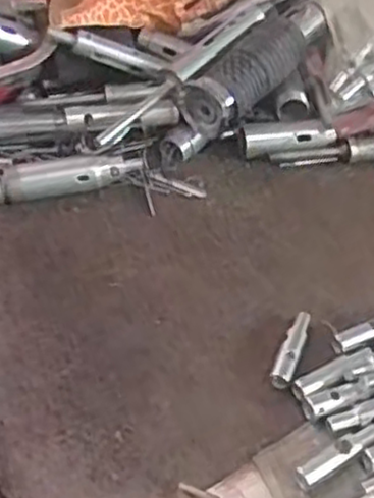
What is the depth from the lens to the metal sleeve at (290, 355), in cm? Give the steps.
Edge pixels: (305, 311), (276, 388)
Actual span across the line of sight ≈ 4.6 cm
Span in the image = √((305 - 276)² + (388 - 311)²) = 82 px
Focal length ≈ 760 px
Distance = focal length × actual span / span in the image = 760 × 4.6 / 82 = 42.6 cm
